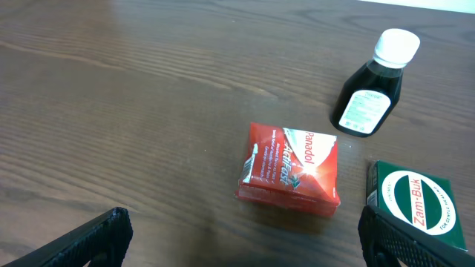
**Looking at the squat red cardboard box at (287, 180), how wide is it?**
Around 8 centimetres across.

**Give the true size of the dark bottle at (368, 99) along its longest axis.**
It's 11 centimetres long.

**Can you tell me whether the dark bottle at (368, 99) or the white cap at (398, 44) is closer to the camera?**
the white cap

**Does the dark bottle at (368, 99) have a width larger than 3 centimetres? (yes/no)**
yes

